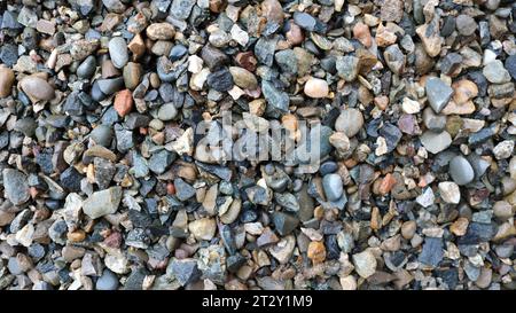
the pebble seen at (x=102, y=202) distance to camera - 454 millimetres
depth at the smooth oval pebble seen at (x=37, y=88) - 461 millimetres
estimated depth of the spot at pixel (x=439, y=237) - 460 millimetres
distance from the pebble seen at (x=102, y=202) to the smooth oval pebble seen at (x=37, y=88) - 81 millimetres
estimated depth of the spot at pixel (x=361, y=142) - 453 millimetres
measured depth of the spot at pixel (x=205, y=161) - 445 millimetres
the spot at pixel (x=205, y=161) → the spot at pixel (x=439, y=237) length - 150 millimetres
